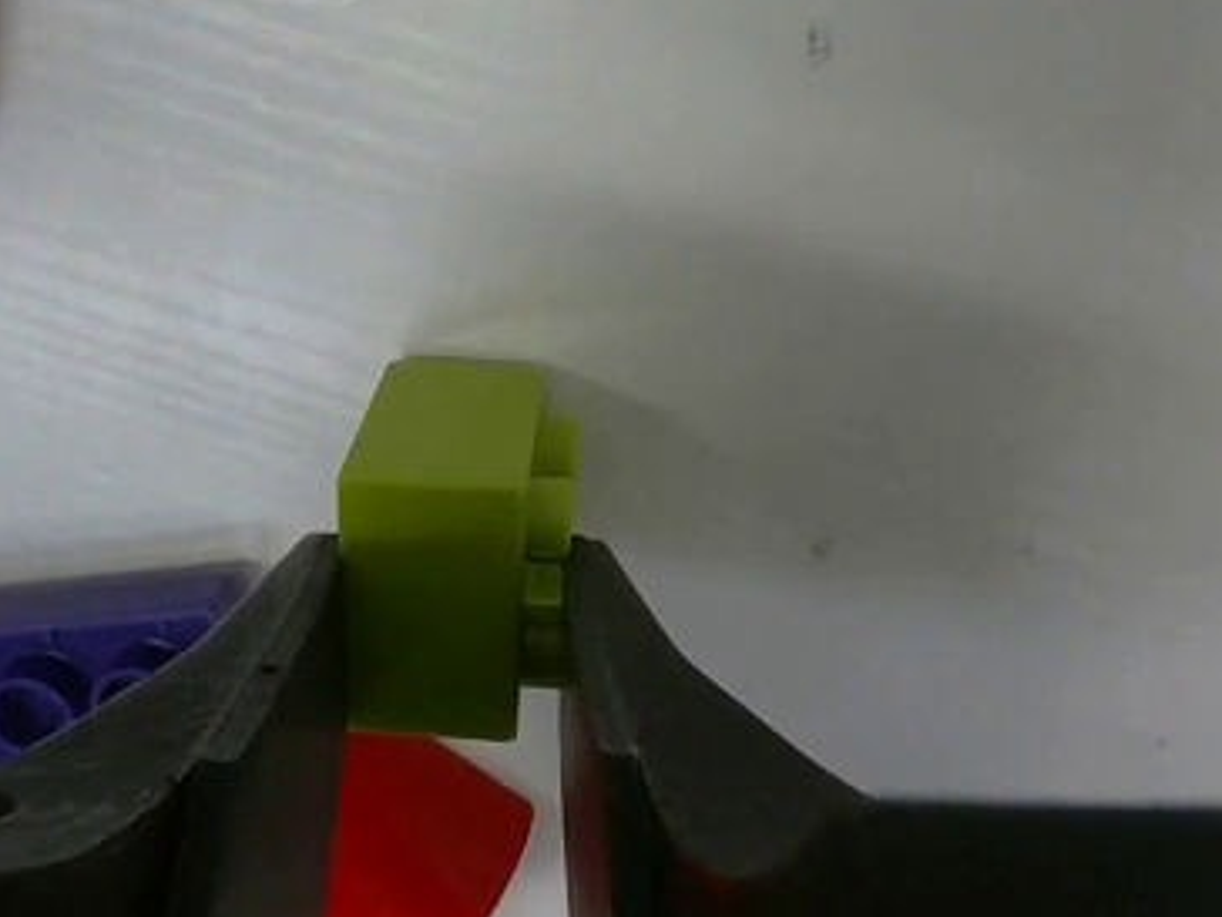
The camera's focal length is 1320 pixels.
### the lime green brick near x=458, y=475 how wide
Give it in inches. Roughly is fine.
Around 1 in

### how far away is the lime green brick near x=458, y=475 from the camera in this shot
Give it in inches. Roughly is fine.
Around 5 in

